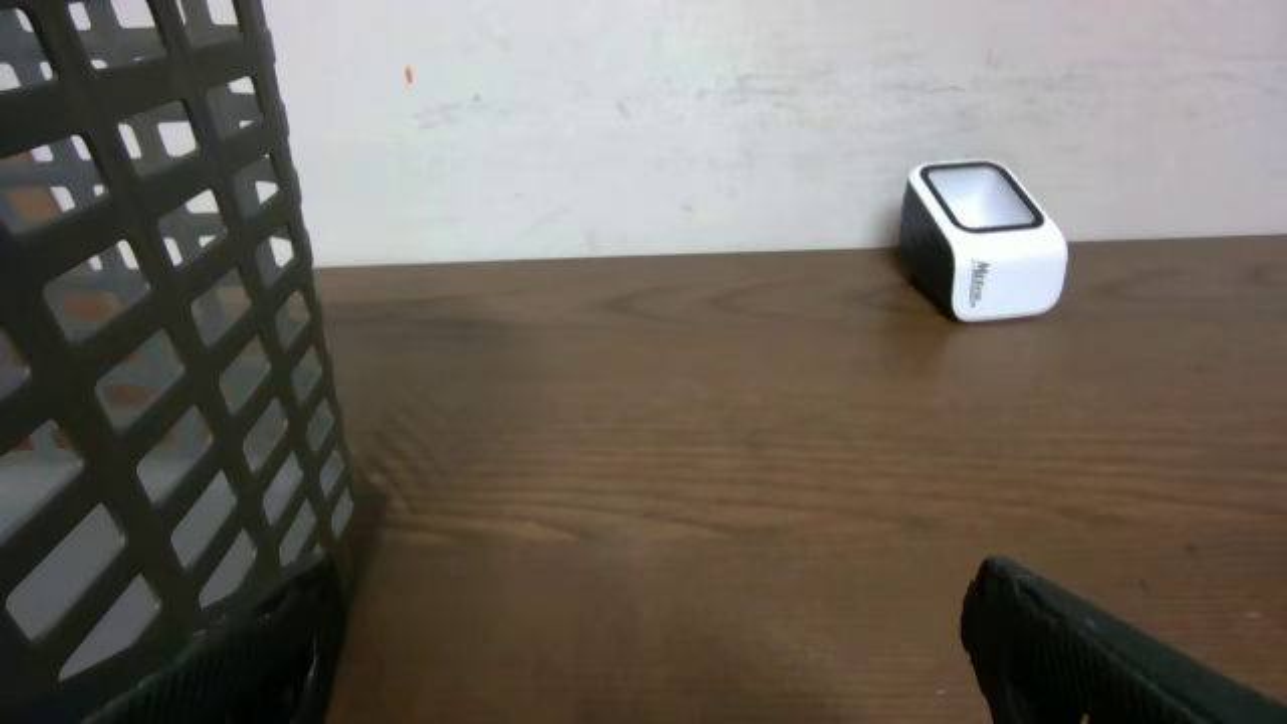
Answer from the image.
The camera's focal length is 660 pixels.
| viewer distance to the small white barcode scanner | 45.3cm |
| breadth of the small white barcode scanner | 12.0cm |
